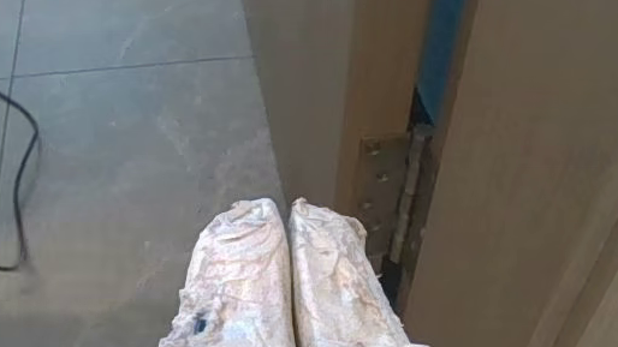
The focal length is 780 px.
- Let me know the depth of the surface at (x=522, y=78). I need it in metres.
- ~0.464 m
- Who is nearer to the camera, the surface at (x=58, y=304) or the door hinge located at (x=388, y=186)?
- the door hinge located at (x=388, y=186)
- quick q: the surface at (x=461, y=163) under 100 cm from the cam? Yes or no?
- yes
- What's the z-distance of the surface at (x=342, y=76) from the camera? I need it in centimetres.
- ~64.3 cm
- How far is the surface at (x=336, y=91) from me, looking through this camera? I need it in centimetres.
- ~67.0 cm
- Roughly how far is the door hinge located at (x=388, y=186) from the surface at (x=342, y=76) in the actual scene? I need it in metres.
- ~0.124 m
